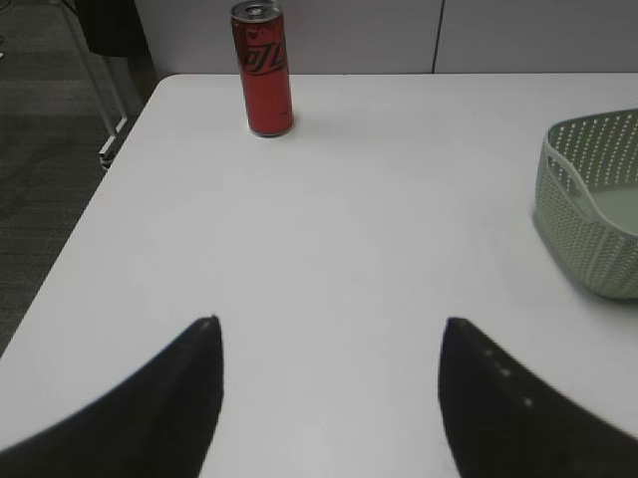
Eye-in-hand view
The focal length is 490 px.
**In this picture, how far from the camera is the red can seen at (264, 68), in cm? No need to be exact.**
54 centimetres

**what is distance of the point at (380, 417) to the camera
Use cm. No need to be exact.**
36 centimetres

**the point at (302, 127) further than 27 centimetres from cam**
yes

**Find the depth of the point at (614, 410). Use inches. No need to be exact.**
14 inches

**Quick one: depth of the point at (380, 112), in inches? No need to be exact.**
25 inches

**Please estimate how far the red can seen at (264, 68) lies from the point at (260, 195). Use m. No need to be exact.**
0.14 metres

